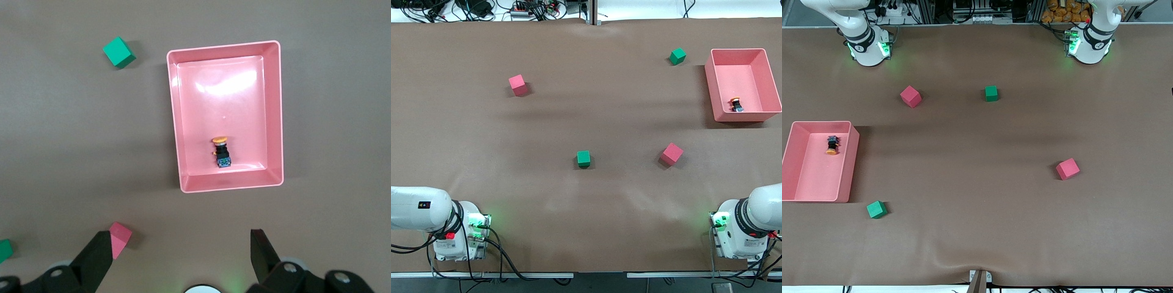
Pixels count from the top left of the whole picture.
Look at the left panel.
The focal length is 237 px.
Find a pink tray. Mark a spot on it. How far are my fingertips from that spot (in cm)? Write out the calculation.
Where the fingertips would meet: at (181, 233), depth: about 16.4 cm
Pink tray: at (273, 109), depth: about 56.0 cm
Ahead = object depth - fingertip depth = 56.0 - 16.4 = 39.6 cm
Right of the fingertips: about 19.4 cm
Down from the fingertips: about -14.8 cm
Total distance = sqrt(ahead^2 + right^2 + down^2) = sqrt(39.6^2 + 19.4^2 + (-14.8)^2) = 46.5 cm
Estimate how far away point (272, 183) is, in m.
0.555
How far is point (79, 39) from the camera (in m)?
0.589
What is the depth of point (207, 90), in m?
0.608
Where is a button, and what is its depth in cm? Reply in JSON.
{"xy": [222, 151], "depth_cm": 60.9}
